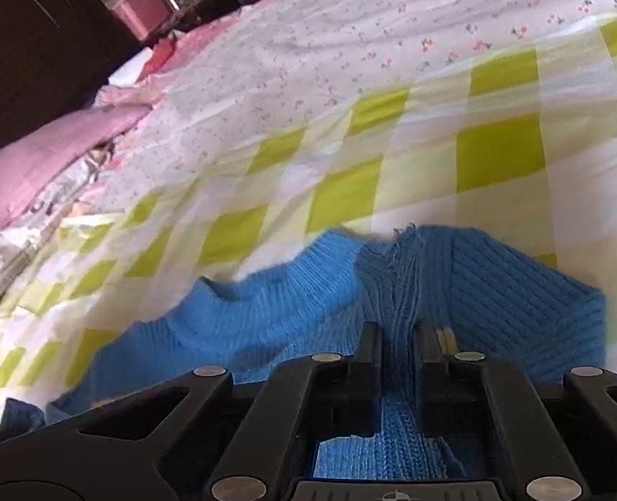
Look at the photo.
* **farther one between the sweater at <282, 325> and the spot at pixel <6, 268>:** The spot at pixel <6, 268>.
* **the spot at pixel <596, 235> distance to camera:** 22.9 centimetres.
* **nearest to cam (the spot at pixel <14, 190>|the spot at pixel <257, 271>):** The spot at pixel <257, 271>.
* **3D dist the spot at pixel <14, 190> to the sweater at <282, 325>:** 82.6 centimetres.
